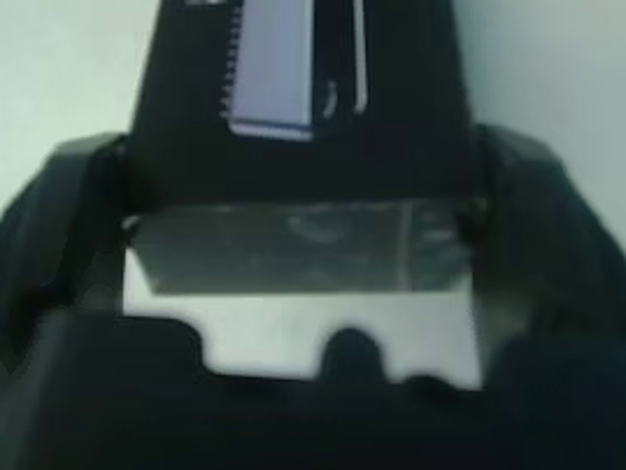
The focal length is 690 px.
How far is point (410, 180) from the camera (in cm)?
10.0
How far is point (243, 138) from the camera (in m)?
0.11
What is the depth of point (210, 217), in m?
0.10
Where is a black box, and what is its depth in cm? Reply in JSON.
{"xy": [299, 150], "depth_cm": 10.6}
